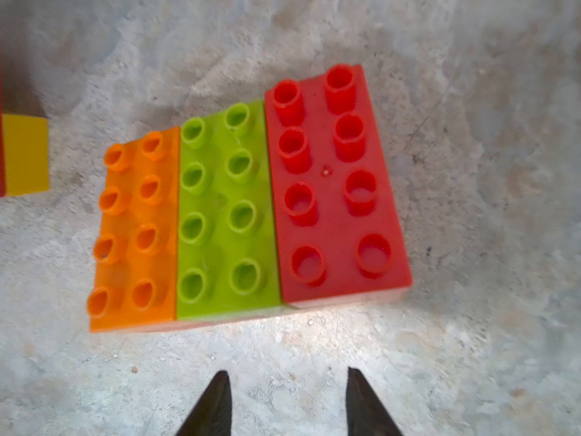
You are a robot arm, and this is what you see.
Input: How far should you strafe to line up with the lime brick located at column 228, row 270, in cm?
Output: Left: 1.6 cm.
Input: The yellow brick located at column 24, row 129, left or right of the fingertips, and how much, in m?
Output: Left: 0.115 m.
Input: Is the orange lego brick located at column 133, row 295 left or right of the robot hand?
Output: Left.
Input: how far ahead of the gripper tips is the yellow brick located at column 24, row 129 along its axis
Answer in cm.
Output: Roughly 6.8 cm.
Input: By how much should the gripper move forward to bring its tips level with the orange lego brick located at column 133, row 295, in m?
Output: Roughly 0.006 m.
